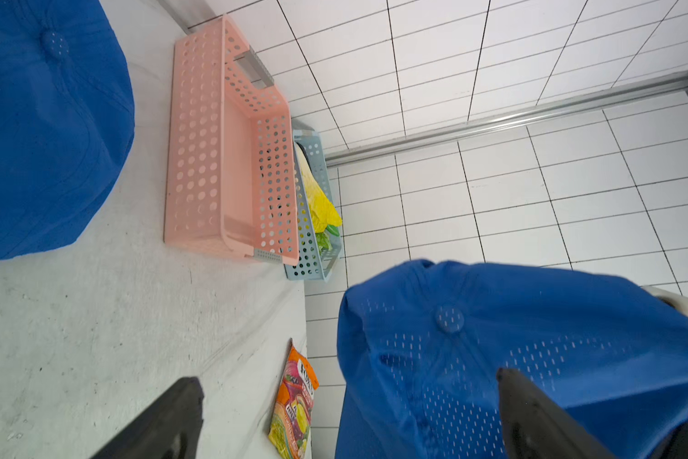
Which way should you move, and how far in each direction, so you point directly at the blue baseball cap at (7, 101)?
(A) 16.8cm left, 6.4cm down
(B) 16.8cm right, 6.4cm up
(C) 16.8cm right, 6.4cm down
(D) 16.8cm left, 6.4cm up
(D)

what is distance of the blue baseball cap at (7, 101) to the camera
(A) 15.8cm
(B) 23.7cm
(A)

